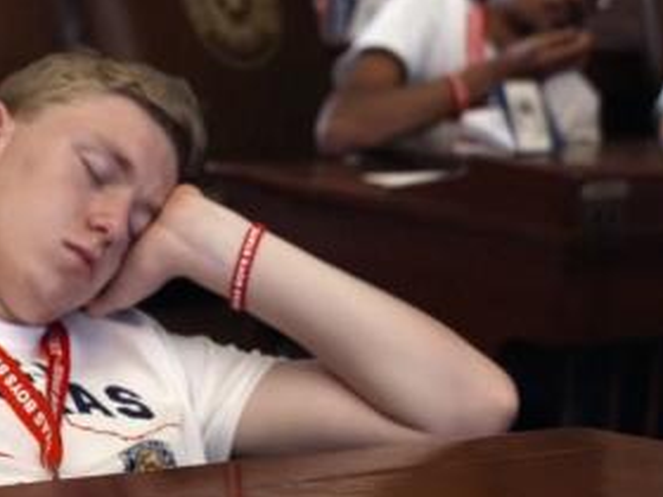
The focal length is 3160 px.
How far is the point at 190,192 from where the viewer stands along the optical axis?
7.75ft

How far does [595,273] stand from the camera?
3.53 m

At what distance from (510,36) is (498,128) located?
271mm

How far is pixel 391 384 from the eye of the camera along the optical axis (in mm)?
2359

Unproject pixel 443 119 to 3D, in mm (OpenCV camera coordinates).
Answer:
(146, -168, 4154)

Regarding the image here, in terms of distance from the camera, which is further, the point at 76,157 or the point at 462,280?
the point at 462,280

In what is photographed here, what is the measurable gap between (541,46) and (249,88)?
0.39 meters

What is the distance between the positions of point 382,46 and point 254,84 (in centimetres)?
18

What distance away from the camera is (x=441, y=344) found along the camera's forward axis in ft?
7.77

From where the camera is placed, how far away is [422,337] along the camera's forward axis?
2.36 m

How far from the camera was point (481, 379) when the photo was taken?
2.38 m

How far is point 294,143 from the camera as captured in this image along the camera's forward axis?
168 inches

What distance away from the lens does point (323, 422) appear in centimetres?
240

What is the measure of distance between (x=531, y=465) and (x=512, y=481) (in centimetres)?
7

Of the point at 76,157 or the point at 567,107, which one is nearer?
the point at 76,157

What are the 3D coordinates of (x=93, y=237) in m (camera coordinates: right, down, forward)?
(-0.17, -0.01, 2.29)

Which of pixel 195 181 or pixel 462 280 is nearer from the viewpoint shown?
pixel 195 181

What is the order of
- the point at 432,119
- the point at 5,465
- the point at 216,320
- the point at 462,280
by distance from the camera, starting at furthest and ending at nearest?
the point at 432,119 > the point at 462,280 > the point at 216,320 > the point at 5,465

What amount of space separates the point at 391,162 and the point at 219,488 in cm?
218

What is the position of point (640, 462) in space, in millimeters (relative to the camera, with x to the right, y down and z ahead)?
(177, 123, 1839)

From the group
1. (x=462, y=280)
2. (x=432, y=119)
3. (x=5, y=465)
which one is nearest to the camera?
(x=5, y=465)

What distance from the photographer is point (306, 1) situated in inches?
172

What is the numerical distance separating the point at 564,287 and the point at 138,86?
1.23 metres
